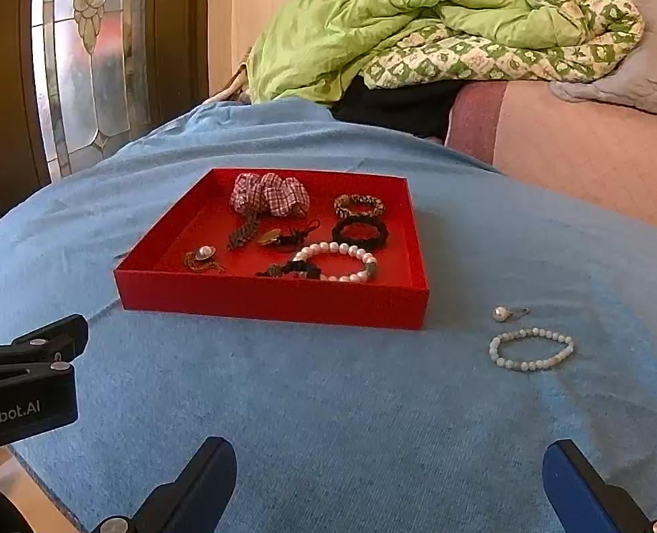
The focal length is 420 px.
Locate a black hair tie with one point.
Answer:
(359, 231)

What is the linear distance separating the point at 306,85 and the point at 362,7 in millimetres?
206

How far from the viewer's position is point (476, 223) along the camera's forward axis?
0.460 m

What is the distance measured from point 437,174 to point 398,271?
0.309m

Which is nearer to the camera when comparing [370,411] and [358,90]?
[370,411]

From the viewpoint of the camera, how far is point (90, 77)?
919 mm

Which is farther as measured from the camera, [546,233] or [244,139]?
[244,139]

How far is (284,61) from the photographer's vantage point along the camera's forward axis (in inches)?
31.58

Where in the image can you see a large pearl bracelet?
(335, 262)

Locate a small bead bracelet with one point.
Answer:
(531, 349)

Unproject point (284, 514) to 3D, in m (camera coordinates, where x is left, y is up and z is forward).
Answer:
(0.025, -0.116, 0.171)

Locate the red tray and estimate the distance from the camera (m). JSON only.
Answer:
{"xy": [268, 301], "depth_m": 0.291}

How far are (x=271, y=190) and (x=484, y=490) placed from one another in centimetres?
34.8

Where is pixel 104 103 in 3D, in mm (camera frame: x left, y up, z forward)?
(644, 478, 989)

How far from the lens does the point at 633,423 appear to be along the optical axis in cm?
20.1

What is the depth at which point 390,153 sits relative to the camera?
676 mm

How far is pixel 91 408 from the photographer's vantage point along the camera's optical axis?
0.745ft

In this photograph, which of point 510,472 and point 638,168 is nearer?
point 510,472

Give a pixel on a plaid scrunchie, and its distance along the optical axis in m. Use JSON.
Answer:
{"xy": [268, 194], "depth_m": 0.429}

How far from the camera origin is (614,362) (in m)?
0.255

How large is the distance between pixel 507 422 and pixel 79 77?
1209mm

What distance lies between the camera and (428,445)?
20.2 cm
